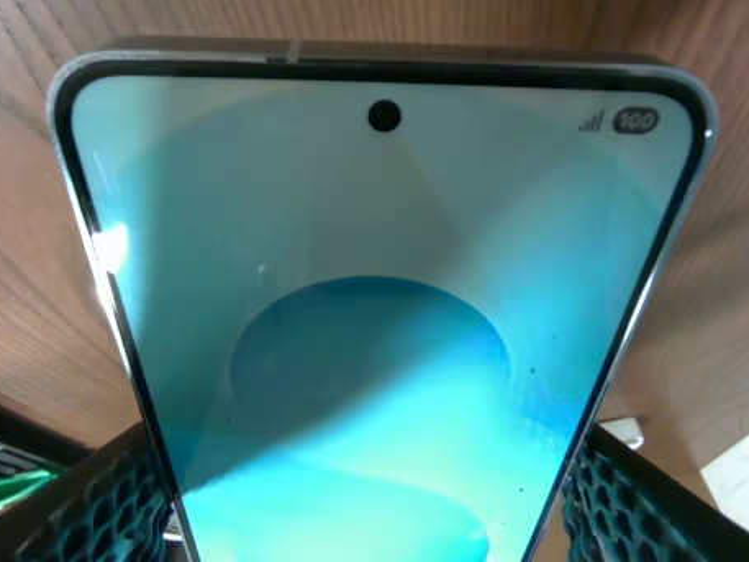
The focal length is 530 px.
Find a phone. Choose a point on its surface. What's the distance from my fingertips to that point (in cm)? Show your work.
Where the fingertips would meet: pixel (354, 456), depth ≈ 9.5 cm
Phone: pixel (379, 215), depth ≈ 6.4 cm
Forward = object depth − fingertip depth = 6.4 − 9.5 = -3.1 cm
Right of the fingertips ≈ 0.3 cm
Down from the fingertips ≈ -4.0 cm
Straight-line distance = √(forward² + right² + down²) = √((-3.1)² + 0.3² + (-4.0)²) = 5.1 cm
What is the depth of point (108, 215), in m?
0.07
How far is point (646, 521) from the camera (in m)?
0.07
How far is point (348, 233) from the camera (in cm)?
6.6
